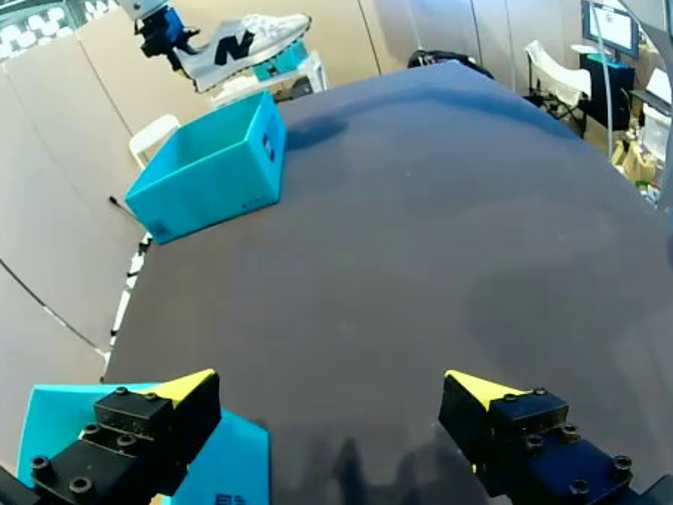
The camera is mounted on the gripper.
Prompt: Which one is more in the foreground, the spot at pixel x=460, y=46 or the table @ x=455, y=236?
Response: the table @ x=455, y=236

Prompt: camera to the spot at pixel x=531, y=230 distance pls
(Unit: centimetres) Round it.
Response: 37 centimetres

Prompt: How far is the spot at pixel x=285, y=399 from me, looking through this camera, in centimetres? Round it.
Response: 31 centimetres

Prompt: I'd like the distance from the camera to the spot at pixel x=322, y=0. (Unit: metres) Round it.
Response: 1.76 metres

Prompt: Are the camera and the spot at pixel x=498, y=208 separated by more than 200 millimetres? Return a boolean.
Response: true

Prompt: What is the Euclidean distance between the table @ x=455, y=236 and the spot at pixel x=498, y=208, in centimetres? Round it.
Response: 9 centimetres

